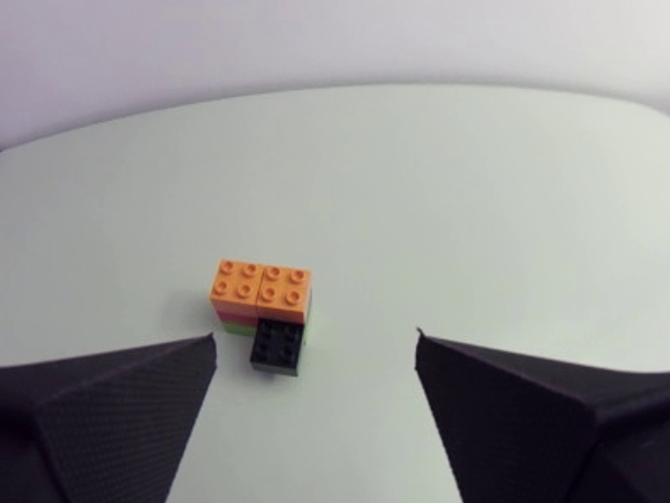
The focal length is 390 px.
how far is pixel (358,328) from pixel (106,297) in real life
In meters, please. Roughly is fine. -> 0.22 m or so.
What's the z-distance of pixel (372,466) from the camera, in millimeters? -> 237 mm or so.
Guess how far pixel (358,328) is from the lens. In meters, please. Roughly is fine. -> About 0.30 m.
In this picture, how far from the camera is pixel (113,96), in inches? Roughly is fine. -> That's 17 in.
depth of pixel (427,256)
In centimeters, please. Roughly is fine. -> That's 34 cm.
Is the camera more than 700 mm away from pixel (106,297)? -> No
